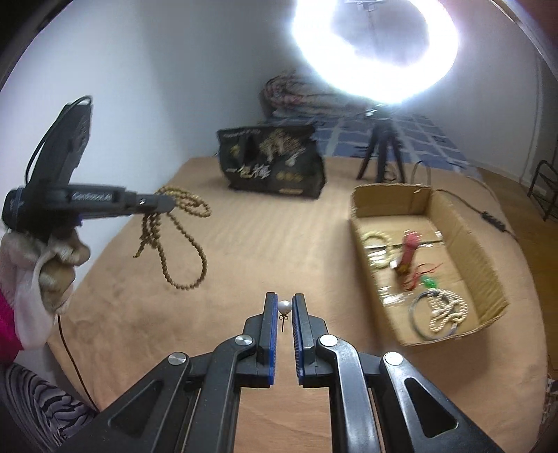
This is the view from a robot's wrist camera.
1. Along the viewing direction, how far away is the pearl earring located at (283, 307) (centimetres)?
12.3
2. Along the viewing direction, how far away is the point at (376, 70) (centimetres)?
24.0
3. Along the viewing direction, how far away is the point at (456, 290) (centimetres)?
22.1
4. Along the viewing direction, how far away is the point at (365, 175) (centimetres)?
47.6
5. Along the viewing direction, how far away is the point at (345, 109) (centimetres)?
93.5
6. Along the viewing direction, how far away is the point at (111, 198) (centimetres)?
11.8
